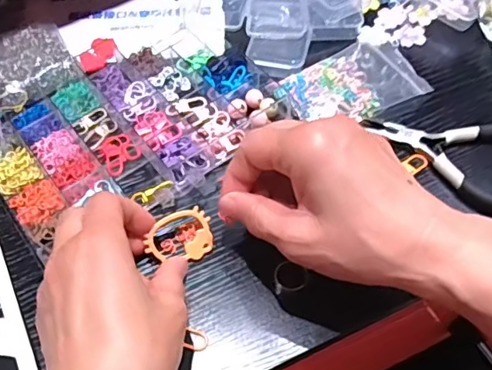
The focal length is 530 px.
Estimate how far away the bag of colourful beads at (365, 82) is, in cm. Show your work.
Edges: (294, 111), (407, 60)
Physical size ≈ 9.2 cm
Apparent size = √((407 - 294)² + (111 - 60)²) = 124 px
Depth = focal length · physical size / apparent size = 530 · 9.2 / 124 = 39.3 cm
